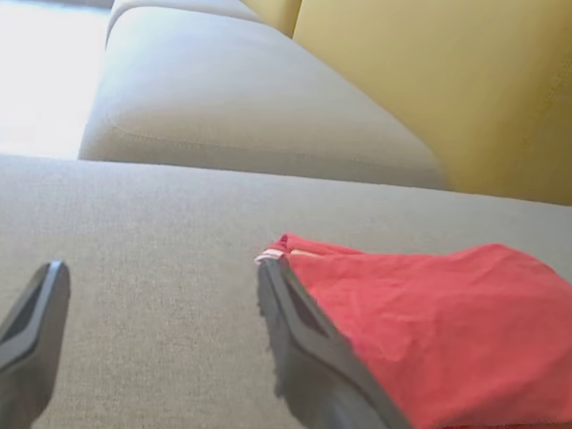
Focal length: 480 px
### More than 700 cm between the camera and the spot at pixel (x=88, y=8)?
no

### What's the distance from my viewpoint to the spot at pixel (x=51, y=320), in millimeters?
approx. 80 mm

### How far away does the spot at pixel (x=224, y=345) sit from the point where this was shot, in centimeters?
approx. 29.0 cm

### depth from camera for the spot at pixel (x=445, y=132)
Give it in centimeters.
approx. 88.5 cm

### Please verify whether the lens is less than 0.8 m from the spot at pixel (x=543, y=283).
yes

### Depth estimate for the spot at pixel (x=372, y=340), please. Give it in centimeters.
approx. 26.7 cm

